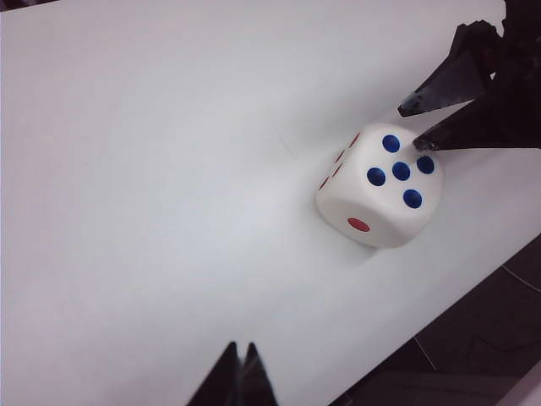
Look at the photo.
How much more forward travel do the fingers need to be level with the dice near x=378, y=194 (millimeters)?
192 mm
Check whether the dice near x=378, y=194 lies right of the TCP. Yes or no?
yes
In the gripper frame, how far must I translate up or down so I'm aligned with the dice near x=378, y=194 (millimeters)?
55 mm down
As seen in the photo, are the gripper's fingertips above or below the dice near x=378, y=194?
below
